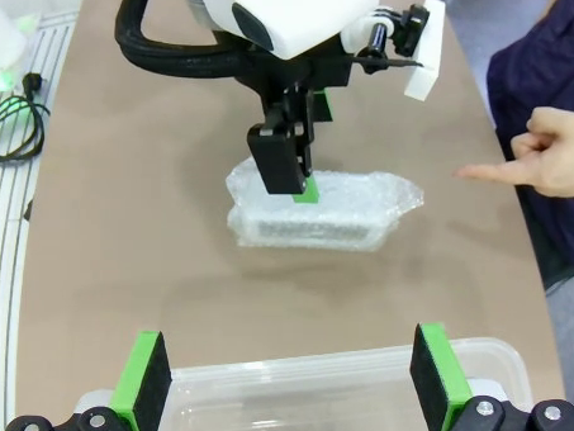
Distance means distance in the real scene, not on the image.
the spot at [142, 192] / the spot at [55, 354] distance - 21.4 cm
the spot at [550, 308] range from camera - 133.7 cm
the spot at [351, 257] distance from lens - 48.5 cm
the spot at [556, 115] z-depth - 37.4 cm
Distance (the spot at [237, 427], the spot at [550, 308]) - 130.0 cm
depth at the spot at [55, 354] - 44.7 cm
